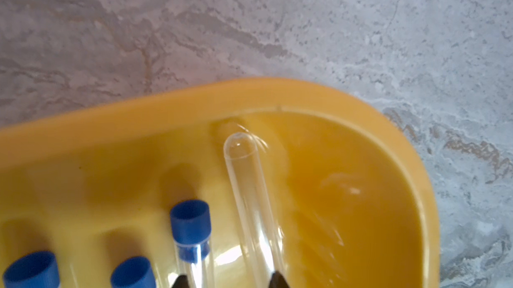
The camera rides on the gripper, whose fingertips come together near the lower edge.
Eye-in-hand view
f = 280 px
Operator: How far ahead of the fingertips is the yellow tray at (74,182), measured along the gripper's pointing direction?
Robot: I'd say 2.0 centimeters.
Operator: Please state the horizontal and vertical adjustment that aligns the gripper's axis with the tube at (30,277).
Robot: Shift it 6.7 centimeters to the left and 0.5 centimeters up.
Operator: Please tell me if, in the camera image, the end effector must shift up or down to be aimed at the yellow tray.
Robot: It has to go up to point at the yellow tray.
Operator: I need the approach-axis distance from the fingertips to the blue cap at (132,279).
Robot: 0.7 centimeters from the fingertips.
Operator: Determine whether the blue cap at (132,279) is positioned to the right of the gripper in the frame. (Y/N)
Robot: N
